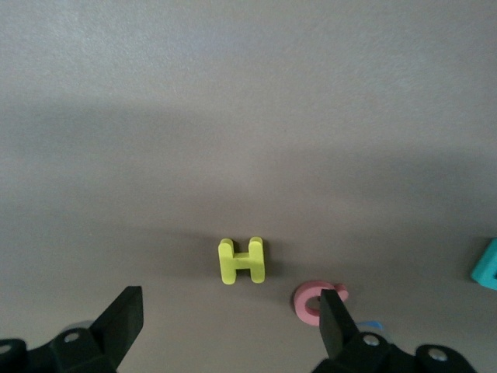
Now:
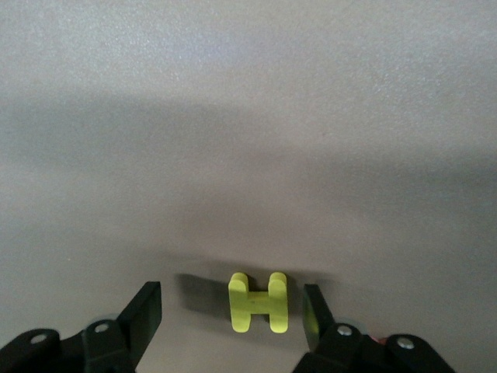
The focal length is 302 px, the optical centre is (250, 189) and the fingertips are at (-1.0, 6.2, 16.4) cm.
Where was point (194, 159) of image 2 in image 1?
[189, 152]
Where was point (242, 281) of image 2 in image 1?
[229, 245]
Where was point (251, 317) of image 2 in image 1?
[236, 272]
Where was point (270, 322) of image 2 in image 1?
[251, 274]
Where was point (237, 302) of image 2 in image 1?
[225, 261]
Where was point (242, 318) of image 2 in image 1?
[229, 273]
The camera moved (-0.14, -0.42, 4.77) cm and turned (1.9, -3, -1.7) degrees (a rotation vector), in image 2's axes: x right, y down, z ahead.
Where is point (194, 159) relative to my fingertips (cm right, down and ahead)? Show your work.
Same point in image 1: (189, 152)
Lens distortion: small
Corrected for the turn = (189, 152) rotated by (-1.9, 3, 1.7) degrees = (206, 161)
Parallax in x = 206 - 194 = 12 px
Pixels from centre = 206 - 250 = -44 px
Depth = (focal length · move right - pixels from centre · move ahead) / parallax = (302 · (-0.14) - (-44) · 4.77) / 12 = (-42.28 - (-209.88)) / 12 = 167.6 / 12 = 14.0 cm
Right of the camera = (x - centre x) · depth / focal length = (194 - 250) · 14.0 / 302 = -2.6 cm
Down from the camera = (y - centre y) · depth / focal length = (159 - 189) · 14.0 / 302 = -1.4 cm
From the fingertips = (right, down, depth) - fingertips = (-2.6, -1.4, 14.0) - (-1.0, 6.2, 16.4) = (-1.6, -7.6, -2.4) cm
Between the fingers? no
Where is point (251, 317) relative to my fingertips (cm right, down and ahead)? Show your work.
Same point in image 1: (236, 272)
Lens distortion: small
Corrected for the turn = (236, 272) rotated by (-1.9, 3, 1.7) degrees = (249, 283)
Parallax in y = 283 - 317 = -34 px
Pixels from centre = 283 - 189 = 94 px
Depth = (focal length · move down - pixels from centre · move ahead) / parallax = (302 · (-0.42) - 94 · 4.77) / (-34) = (-126.84 - 448.38) / (-34) = -575.22 / (-34) = 16.9 cm
Right of the camera = (x - centre x) · depth / focal length = (251 - 250) · 16.9 / 302 = 0.1 cm
Down from the camera = (y - centre y) · depth / focal length = (317 - 189) · 16.9 / 302 = 7.2 cm
From the fingertips = (right, down, depth) - fingertips = (0.1, 7.2, 16.9) - (-1.0, 6.2, 16.4) = (1.1, 1.0, 0.5) cm
Between the fingers? maybe
